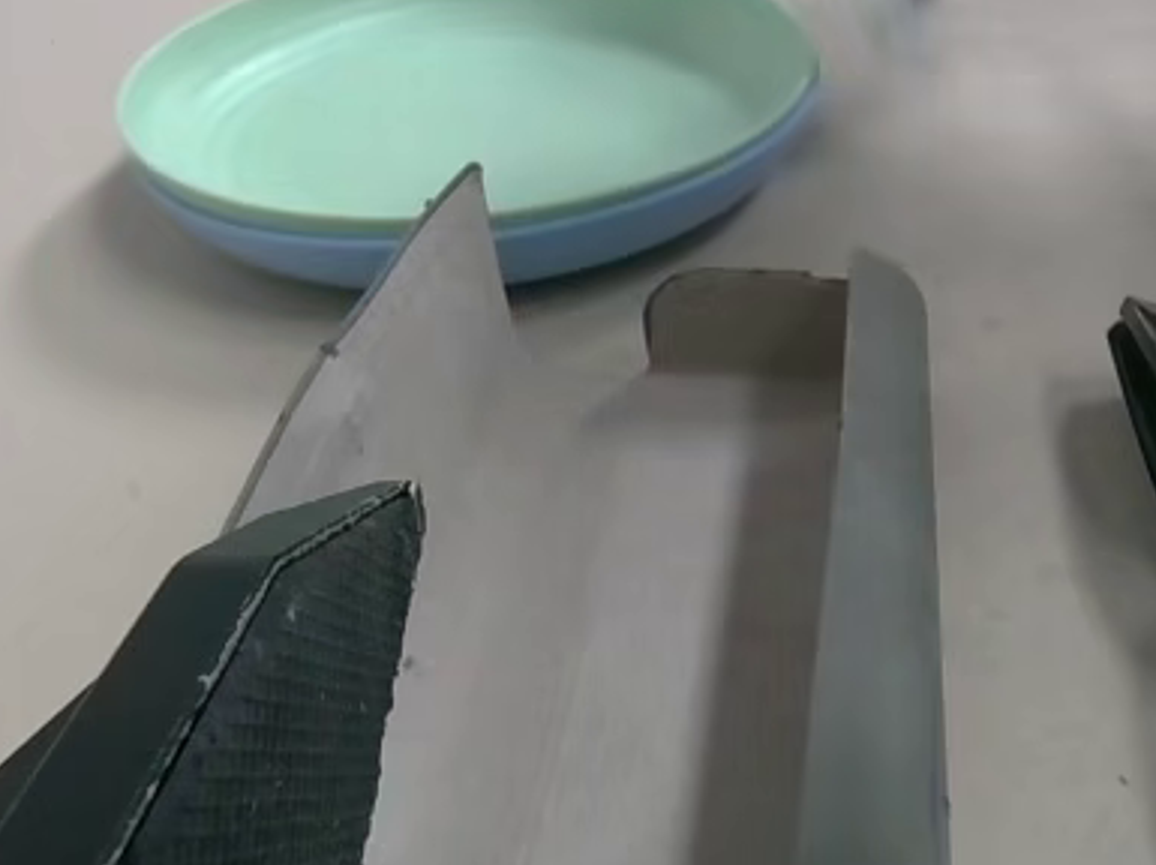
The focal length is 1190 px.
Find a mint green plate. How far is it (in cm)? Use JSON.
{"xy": [319, 103], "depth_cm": 34.4}
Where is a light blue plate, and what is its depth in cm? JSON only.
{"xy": [587, 238], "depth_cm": 25.2}
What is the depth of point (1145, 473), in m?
0.20
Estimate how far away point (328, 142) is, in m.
0.33
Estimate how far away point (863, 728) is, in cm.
13.5
